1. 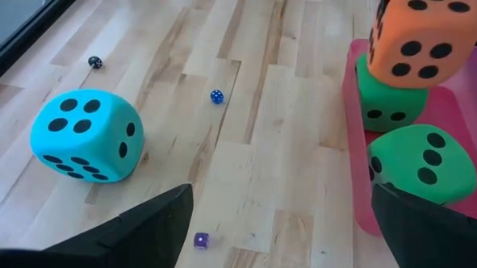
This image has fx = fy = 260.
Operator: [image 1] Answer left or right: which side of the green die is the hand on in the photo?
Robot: Left.
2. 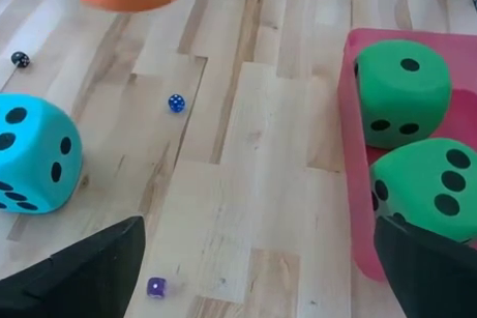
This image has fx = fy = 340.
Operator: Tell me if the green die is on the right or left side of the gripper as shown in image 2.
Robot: Right.
